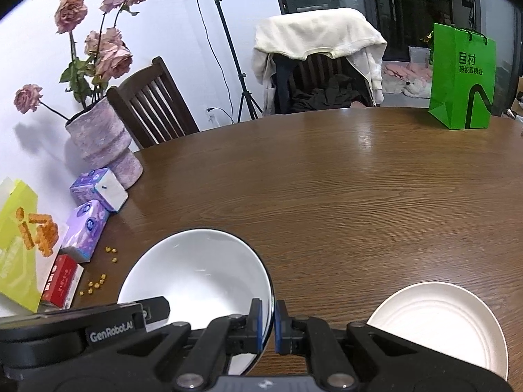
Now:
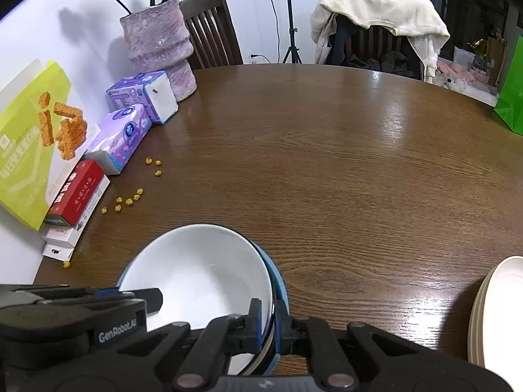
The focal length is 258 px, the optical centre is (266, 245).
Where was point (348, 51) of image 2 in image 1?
[292, 86]
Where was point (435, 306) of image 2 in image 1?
hidden
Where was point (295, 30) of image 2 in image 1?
[244, 75]
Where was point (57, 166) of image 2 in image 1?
[41, 262]
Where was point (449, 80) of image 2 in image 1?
[408, 82]
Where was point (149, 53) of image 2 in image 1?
[93, 154]
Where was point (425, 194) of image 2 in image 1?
[324, 239]
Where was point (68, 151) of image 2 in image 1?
[47, 249]
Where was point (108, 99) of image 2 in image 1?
[73, 194]
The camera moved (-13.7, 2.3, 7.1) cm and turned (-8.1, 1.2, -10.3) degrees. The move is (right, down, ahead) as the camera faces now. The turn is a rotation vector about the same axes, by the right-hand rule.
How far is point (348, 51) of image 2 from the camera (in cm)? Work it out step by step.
In image 1: (292, 86)
Lens distortion: too large to triangulate
Depth by eye ≈ 96.0 cm
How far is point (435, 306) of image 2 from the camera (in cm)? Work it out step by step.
In image 1: hidden, so can't triangulate
Depth by eye ≈ 22.9 cm
